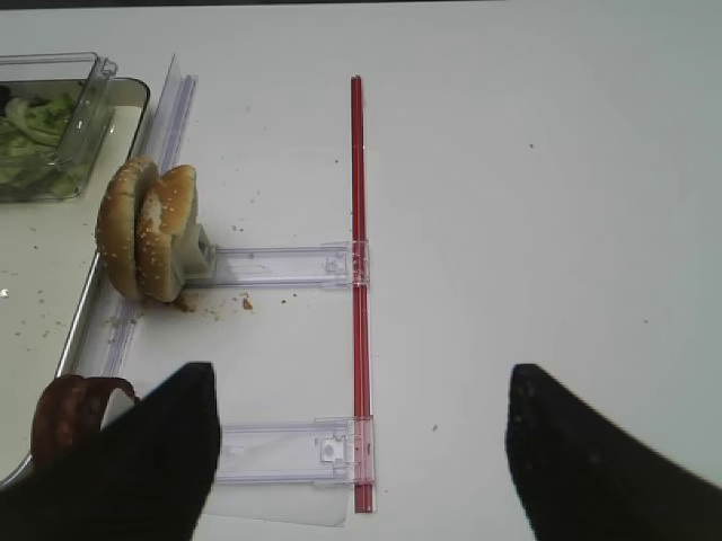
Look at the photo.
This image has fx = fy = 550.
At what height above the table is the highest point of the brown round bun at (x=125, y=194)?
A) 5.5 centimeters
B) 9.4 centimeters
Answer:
B
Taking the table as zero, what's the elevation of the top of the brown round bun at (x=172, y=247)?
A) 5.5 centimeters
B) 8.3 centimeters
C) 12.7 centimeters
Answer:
B
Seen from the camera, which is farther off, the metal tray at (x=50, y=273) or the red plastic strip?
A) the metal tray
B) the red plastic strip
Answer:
A
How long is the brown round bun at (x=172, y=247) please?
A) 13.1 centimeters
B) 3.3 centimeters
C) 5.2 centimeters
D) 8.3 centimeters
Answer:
D
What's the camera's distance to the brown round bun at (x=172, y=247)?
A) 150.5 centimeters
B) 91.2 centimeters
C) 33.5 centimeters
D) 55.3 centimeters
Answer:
C
